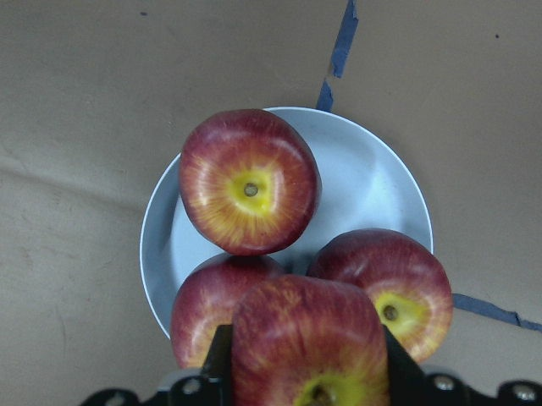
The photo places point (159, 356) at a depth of 0.270 metres.
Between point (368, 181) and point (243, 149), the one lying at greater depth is point (368, 181).
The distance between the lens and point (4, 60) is 0.248 metres.
